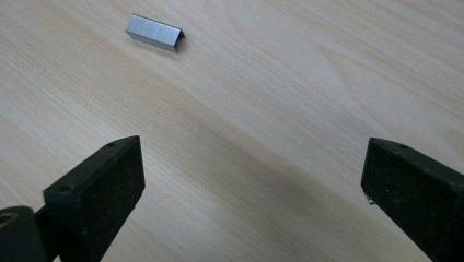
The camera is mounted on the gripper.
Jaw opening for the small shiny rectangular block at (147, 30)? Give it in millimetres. 14 mm.
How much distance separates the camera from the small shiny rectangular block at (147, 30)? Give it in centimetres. 14.4 cm.
